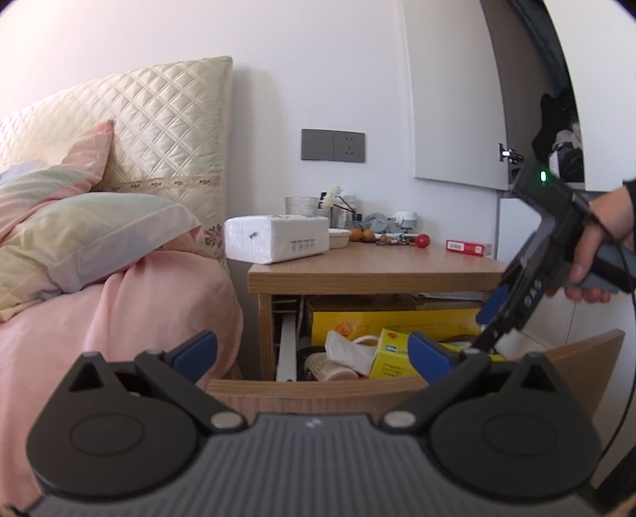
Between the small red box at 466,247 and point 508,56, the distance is 84.1 centimetres.
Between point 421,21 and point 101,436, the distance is 106.8 centimetres.
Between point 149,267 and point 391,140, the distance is 67.1 centimetres.
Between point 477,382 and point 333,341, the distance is 24.6 centimetres.
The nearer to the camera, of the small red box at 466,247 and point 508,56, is the small red box at 466,247.
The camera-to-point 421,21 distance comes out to 64.3 centimetres.
